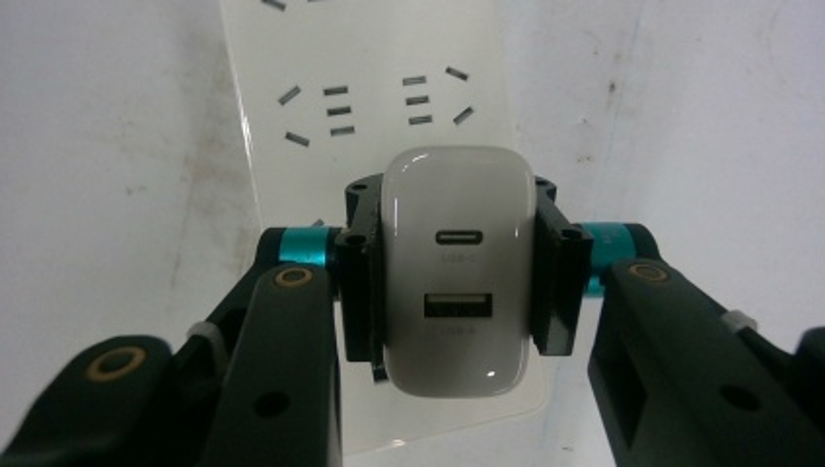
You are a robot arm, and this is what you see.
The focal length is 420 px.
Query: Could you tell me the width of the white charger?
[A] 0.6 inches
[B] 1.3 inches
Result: B
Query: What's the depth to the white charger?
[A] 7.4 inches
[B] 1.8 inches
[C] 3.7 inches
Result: C
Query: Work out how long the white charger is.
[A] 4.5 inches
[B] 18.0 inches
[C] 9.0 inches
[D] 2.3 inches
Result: D
